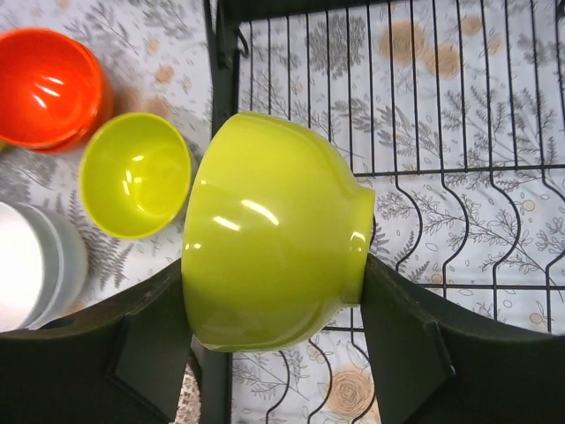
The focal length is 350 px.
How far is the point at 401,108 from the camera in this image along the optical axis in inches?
12.03

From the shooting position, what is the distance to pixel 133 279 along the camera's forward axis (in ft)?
1.157

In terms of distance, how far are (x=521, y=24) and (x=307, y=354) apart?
0.336 meters

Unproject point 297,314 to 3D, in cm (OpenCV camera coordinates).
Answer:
(0.5, 3.4, 11.8)

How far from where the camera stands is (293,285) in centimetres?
11.5

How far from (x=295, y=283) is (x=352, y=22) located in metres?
0.295

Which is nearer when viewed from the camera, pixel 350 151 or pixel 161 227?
pixel 161 227

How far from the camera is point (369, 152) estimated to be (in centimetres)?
30.9

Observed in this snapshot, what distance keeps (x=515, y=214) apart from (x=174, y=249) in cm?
30.6

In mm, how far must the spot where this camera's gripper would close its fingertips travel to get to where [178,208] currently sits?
167

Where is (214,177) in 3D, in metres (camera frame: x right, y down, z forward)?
(-0.023, -0.013, 0.114)

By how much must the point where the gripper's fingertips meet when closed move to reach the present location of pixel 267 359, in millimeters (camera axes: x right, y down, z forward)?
(-12, 112, 166)

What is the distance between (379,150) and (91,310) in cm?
27.1

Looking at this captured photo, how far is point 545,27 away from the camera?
28.4 cm

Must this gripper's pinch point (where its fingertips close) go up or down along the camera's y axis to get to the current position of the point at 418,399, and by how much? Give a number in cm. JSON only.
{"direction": "down", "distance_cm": 2.3}

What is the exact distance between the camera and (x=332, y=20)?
0.326 meters

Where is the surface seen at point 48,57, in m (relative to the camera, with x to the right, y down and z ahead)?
(-0.225, -0.152, 0.329)

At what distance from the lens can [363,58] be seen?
31.6 centimetres

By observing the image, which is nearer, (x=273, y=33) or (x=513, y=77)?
(x=513, y=77)

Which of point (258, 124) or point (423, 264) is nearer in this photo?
point (258, 124)

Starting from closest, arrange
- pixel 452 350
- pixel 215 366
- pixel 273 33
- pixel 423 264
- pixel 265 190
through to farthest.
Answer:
pixel 452 350, pixel 265 190, pixel 215 366, pixel 423 264, pixel 273 33

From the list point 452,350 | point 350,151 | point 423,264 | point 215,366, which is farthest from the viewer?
point 350,151

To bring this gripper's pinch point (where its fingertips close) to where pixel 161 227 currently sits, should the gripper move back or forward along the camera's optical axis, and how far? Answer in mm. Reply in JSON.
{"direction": "forward", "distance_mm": 143}

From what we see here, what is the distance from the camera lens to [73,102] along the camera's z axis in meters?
0.337

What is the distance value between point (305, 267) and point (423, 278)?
0.692 feet

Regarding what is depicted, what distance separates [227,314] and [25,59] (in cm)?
35.5

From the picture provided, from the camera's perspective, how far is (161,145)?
1.112 ft
